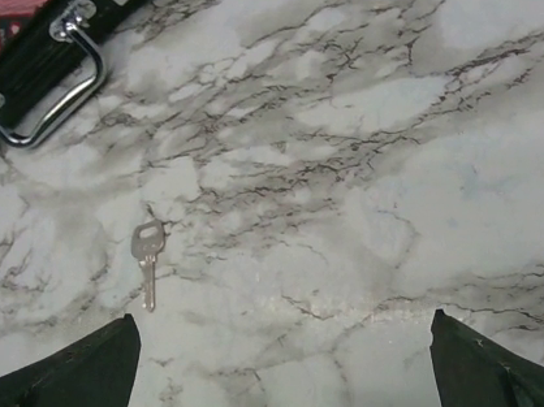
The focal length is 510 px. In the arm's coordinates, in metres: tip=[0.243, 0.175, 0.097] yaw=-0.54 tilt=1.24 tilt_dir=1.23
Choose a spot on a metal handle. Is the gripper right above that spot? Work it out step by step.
Metal handle: pixel (64, 30)
Spot straight below the gripper: (383, 361)
Error right in the picture: about -0.188 m
Error up in the picture: about 0.220 m
Picture right, in the arm's axes = (cos(yaw), sin(yaw)) = (cos(-0.54), sin(-0.54)) = (0.858, -0.514)
Picture up, in the arm's axes = (-sin(yaw), cos(yaw)) = (0.514, 0.858)
Move = error right * picture right + error up * picture up = -0.188 * (0.858, -0.514) + 0.220 * (0.514, 0.858) = (-0.048, 0.285) m
New position = tip + move = (0.243, 0.175) + (-0.048, 0.285) = (0.195, 0.460) m
Length of the move = sqrt((-0.048)^2 + 0.285^2) = 0.289 m
Lined up (within 0.02 m)? 0.289 >= 0.02, so no
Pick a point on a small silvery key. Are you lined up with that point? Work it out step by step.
Small silvery key: pixel (149, 236)
Spot straight below the gripper: (383, 361)
Error right in the picture: about -0.137 m
Error up in the picture: about 0.081 m
Picture right, in the arm's axes = (cos(yaw), sin(yaw)) = (cos(-0.54), sin(-0.54)) = (0.858, -0.514)
Picture up, in the arm's axes = (-sin(yaw), cos(yaw)) = (0.514, 0.858)
Move = error right * picture right + error up * picture up = -0.137 * (0.858, -0.514) + 0.081 * (0.514, 0.858) = (-0.076, 0.140) m
New position = tip + move = (0.243, 0.175) + (-0.076, 0.140) = (0.167, 0.315) m
Length of the move = sqrt((-0.076)^2 + 0.140^2) = 0.159 m
Lined up (within 0.02 m)? 0.159 >= 0.02, so no
